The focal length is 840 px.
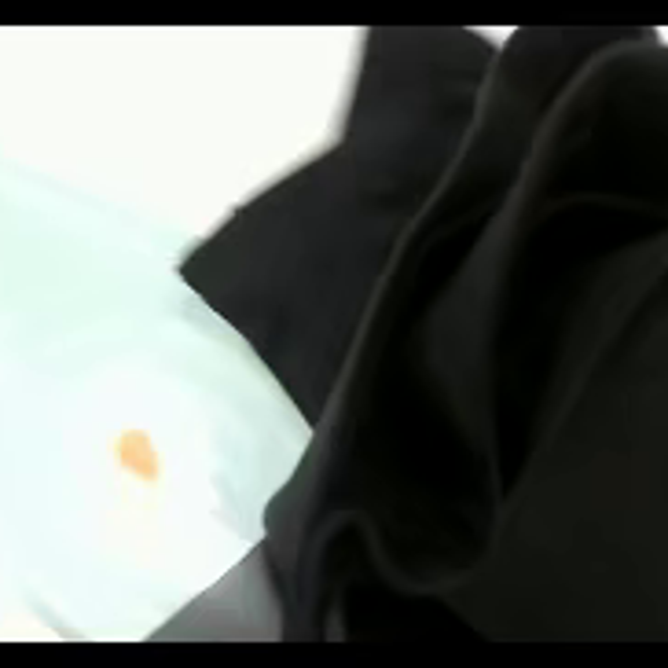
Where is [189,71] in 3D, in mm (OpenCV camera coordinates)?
(-73, -133, 431)

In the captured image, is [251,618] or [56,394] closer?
[251,618]

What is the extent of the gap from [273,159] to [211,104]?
2.00 inches

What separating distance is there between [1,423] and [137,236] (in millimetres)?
165

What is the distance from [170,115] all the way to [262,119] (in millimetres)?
63

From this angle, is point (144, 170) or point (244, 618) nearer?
point (244, 618)

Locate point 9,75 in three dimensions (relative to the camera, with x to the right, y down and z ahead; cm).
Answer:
(-19.8, -15.7, 51.6)

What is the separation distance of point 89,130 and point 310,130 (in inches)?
6.15

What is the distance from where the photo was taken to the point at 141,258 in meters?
0.458

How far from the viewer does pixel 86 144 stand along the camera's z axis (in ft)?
1.573

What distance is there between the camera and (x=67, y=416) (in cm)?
49.4

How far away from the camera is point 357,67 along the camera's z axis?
0.372 meters

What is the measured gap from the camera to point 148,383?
1.507ft

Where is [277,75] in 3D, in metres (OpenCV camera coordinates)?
(-0.027, -0.120, 0.399)

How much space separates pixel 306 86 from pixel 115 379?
7.76 inches

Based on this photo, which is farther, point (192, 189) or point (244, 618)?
point (192, 189)

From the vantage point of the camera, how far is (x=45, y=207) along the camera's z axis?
0.502 m

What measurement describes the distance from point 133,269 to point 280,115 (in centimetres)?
12.5

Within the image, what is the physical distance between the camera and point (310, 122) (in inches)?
15.29

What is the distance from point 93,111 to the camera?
475 millimetres

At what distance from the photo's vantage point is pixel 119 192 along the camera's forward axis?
0.466 m
